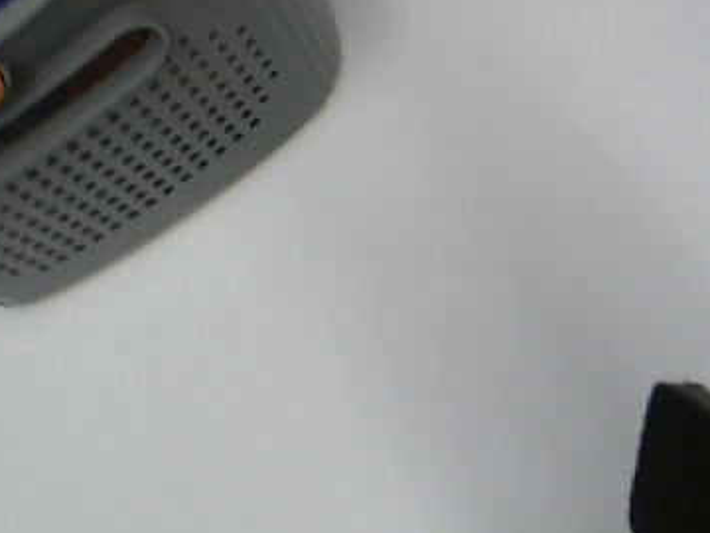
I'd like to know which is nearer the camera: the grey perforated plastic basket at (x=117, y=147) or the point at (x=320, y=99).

the grey perforated plastic basket at (x=117, y=147)

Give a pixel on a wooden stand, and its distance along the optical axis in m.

not in frame

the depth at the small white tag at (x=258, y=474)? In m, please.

not visible

